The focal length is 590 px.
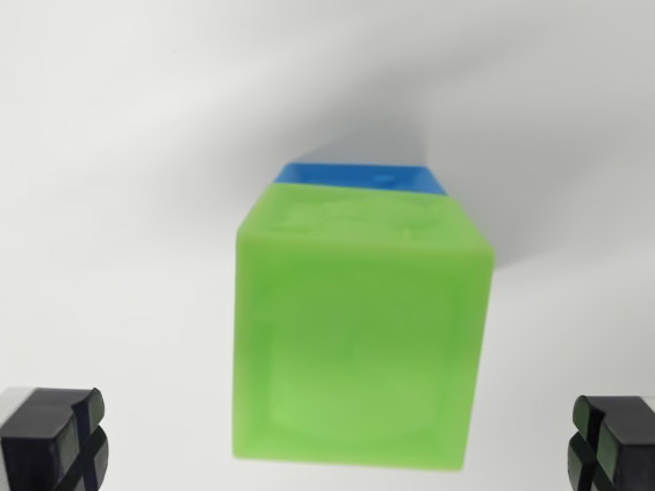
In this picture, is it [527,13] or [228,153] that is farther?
[228,153]

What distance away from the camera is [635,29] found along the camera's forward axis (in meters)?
0.203

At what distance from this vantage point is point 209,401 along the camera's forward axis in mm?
258

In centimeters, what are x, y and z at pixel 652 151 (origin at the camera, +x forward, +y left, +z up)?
(21.5, -12.0, 3.5)

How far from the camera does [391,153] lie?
0.724ft

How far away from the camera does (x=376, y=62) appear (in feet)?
0.693

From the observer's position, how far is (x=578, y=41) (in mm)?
205

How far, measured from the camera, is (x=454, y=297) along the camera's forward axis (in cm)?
12.1

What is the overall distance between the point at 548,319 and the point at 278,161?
126 millimetres

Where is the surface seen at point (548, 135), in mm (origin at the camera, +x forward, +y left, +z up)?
(215, -82, 41)

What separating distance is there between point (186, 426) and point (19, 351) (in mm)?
77

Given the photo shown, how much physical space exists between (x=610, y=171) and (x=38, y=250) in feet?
0.735

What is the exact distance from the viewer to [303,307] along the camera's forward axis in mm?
124

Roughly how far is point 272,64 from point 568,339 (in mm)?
160

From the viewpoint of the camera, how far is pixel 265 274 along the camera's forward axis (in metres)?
0.123

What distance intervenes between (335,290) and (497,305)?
134mm

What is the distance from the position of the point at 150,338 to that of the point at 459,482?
15.1 centimetres

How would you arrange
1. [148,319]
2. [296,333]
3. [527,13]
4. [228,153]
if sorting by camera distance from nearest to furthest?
[296,333] → [527,13] → [228,153] → [148,319]

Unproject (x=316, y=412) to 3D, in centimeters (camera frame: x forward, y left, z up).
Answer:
(13.2, 0.2, -3.8)

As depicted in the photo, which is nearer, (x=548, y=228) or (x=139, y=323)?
(x=548, y=228)

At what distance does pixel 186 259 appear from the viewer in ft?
0.783

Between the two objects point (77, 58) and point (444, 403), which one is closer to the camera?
point (444, 403)

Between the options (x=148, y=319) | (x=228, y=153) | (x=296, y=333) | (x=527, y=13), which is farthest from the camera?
(x=148, y=319)
